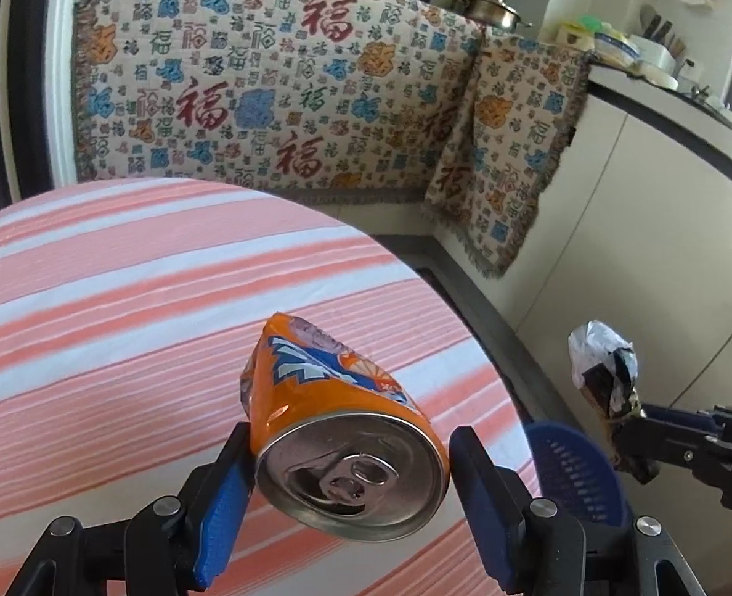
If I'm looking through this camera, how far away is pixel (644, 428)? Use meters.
around 0.124 meters

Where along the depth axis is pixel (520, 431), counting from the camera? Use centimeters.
around 24.1 centimeters

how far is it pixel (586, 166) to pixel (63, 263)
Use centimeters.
around 85.1 centimeters

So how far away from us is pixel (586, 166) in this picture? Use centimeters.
around 65.3 centimeters

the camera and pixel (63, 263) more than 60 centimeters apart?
no

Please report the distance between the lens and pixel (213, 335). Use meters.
around 0.244 meters

